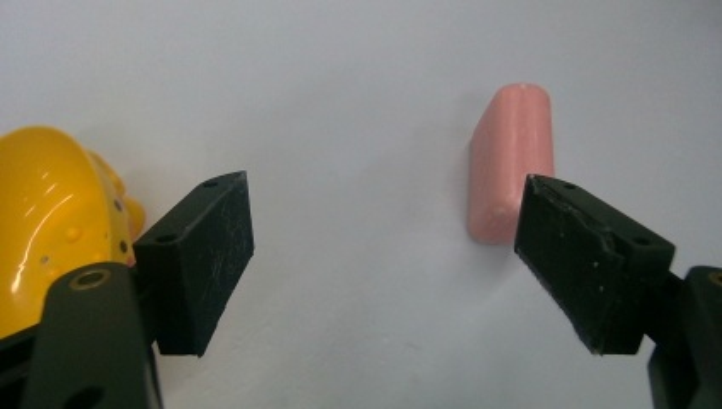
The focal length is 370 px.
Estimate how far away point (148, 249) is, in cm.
7.1
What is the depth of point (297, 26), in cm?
27.7
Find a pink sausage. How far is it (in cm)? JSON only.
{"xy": [513, 152], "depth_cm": 18.0}
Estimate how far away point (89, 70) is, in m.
0.255
